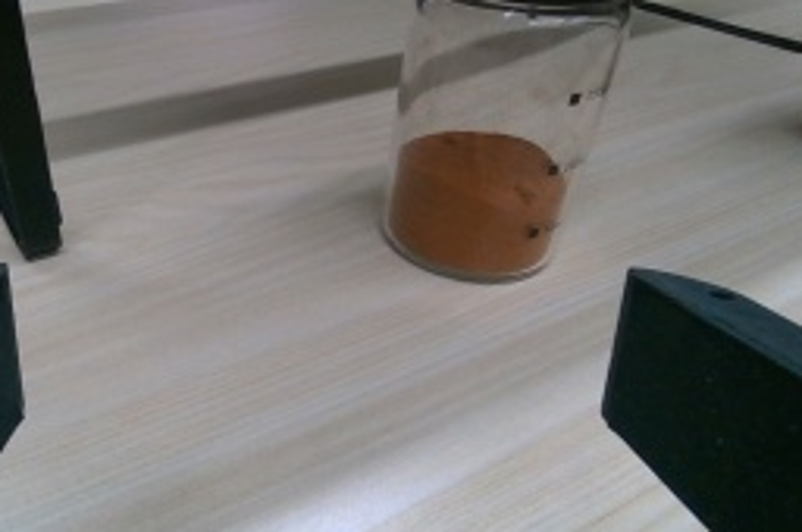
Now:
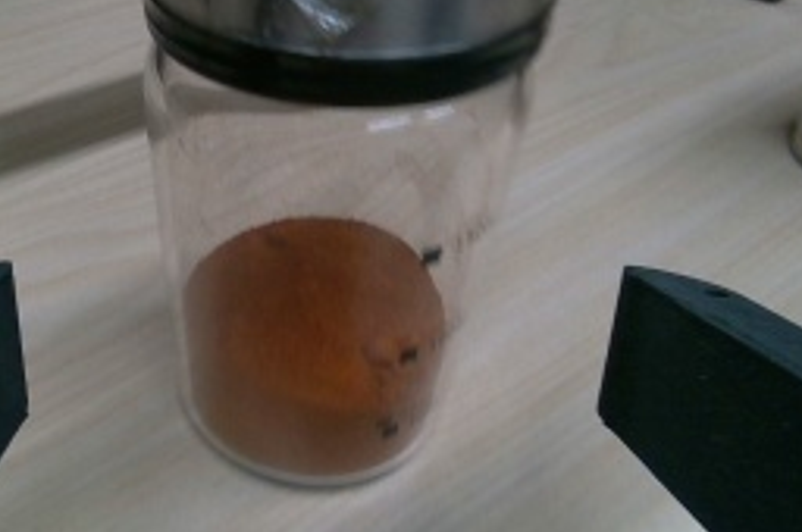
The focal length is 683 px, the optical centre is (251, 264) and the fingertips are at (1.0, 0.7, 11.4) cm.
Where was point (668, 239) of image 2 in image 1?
[710, 183]
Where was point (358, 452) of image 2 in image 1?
[509, 252]
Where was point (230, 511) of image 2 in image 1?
[425, 288]
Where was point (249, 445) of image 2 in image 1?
[438, 247]
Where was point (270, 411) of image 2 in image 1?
[457, 215]
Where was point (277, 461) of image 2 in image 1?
[456, 258]
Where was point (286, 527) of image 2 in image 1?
[463, 296]
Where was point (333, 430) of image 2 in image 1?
[496, 229]
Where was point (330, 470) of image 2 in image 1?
[490, 266]
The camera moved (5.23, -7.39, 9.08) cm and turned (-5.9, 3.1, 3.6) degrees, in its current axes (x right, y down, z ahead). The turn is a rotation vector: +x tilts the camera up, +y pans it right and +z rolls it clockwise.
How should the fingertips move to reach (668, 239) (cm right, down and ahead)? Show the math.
In image 1: (710, 183)
Lens distortion: small
With the camera's turn undone = (710, 183) rotated by (5.9, -3.1, -3.6) degrees = (658, 87)
Disparity in y = 87 - 239 = -152 px
Pixels from centre = 87 - 264 = -177 px
Depth = (focal length * move down - pixels from centre * move ahead) / disparity = (683 * (-7.39) - (-177) * 9.08) / (-152) = (-5047.37 - (-1607.16)) / (-152) = -3440.21 / (-152) = 22.6 cm
Right of the camera ≈ 14.0 cm
Down from the camera ≈ -0.8 cm
From the fingertips = (right, down, depth) - fingertips = (14.0, -0.8, 22.6) - (1.0, 0.7, 11.4) = (13.0, -1.5, 11.2) cm
Would the fingertips close on that exact spot? no
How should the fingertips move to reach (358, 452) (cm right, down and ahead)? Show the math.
In image 1: (509, 252)
Lens distortion: small
With the camera's turn undone = (509, 252) rotated by (5.9, -3.1, -3.6) degrees = (466, 167)
Disparity in y = 167 - 452 = -285 px
Pixels from centre = 167 - 264 = -97 px
Depth = (focal length * move down - pixels from centre * move ahead) / disparity = (683 * (-7.39) - (-97) * 9.08) / (-285) = (-5047.37 - (-880.76)) / (-285) = -4166.61 / (-285) = 14.6 cm
Right of the camera = (x - centre x) * depth / focal length = (358 - 251) * 14.6 / 683 = 2.3 cm
Down from the camera = (y - centre y) * depth / focal length = (452 - 264) * 14.6 / 683 = 4.0 cm
From the fingertips = (right, down, depth) - fingertips = (2.3, 4.0, 14.6) - (1.0, 0.7, 11.4) = (1.3, 3.3, 3.2) cm
Would the fingertips close on that exact spot? no
